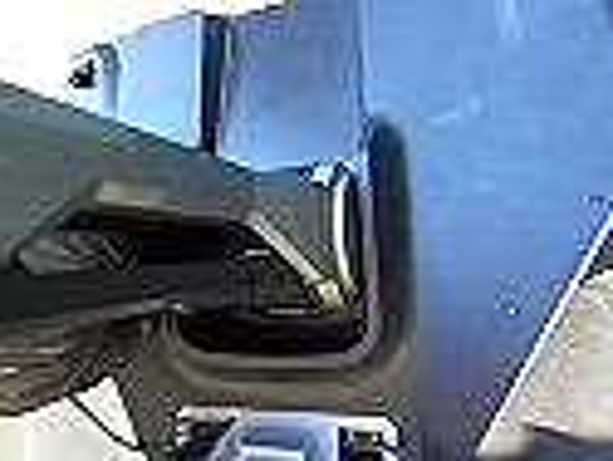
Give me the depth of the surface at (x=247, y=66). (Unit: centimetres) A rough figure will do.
53

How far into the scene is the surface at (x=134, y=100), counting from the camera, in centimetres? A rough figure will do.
55

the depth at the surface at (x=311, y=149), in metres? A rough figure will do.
0.47

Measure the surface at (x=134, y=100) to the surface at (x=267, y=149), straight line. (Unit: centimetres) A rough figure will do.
19

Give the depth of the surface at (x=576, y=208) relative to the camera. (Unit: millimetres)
344

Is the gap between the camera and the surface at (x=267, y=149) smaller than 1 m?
yes

